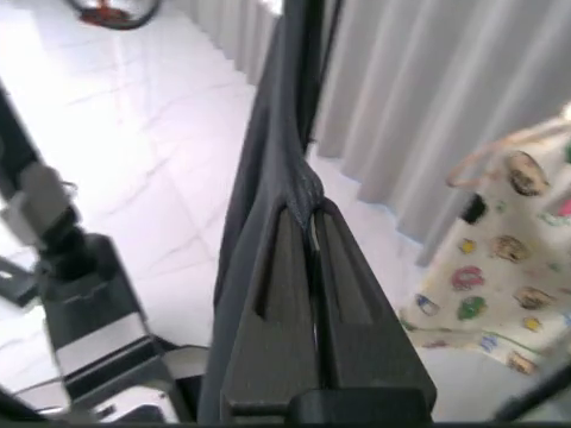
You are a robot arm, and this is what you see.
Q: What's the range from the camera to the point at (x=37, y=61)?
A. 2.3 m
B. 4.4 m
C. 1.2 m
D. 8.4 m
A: A
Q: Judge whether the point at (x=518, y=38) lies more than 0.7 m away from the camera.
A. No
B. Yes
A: B
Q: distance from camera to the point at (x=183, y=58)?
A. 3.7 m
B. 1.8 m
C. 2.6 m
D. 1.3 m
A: C
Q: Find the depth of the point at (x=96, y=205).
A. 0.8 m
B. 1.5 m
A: B
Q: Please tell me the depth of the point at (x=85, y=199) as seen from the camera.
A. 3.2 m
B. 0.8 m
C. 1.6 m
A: C
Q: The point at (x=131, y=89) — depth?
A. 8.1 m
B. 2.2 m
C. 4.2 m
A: B
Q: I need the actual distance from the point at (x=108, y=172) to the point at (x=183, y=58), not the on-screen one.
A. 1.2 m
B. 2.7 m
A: A
